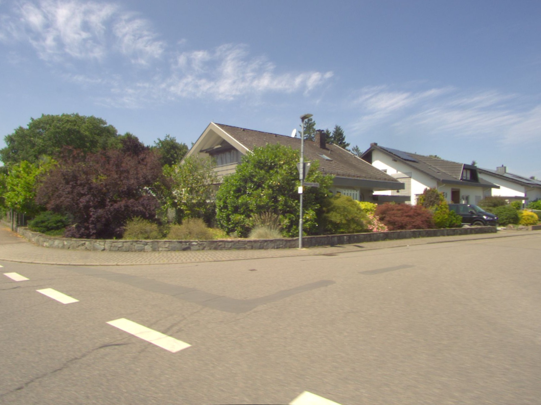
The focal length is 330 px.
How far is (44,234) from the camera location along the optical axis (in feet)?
47.0

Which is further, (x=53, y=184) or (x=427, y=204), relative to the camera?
(x=427, y=204)

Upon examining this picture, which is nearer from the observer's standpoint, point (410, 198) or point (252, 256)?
point (252, 256)

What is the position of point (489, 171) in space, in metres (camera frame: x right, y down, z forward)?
(31.05, -4.16, 49.27)

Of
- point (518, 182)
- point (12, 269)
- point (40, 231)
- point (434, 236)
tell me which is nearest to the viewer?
point (12, 269)

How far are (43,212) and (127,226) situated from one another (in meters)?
7.68

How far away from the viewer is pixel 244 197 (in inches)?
639

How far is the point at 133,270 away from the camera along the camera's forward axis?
330 inches

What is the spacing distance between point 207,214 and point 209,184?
74.3 inches

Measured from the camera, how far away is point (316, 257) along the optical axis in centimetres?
1135

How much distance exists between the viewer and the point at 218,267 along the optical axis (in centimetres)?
883

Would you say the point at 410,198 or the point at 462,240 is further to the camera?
the point at 410,198

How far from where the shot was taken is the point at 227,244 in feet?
40.8

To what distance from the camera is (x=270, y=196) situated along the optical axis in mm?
15117

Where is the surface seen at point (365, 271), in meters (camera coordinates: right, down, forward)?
(2.31, 1.63, 8.27)

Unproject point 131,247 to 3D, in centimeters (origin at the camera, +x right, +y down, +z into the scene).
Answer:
(-522, 162, 1211)

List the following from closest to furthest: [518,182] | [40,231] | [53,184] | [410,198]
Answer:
[53,184]
[40,231]
[410,198]
[518,182]

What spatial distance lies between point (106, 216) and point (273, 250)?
24.8ft

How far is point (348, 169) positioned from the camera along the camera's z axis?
82.5 feet

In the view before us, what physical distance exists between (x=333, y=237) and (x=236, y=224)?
4.89 meters

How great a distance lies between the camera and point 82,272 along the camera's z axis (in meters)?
8.11

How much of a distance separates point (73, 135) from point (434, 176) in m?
75.8

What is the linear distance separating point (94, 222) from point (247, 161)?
810 cm
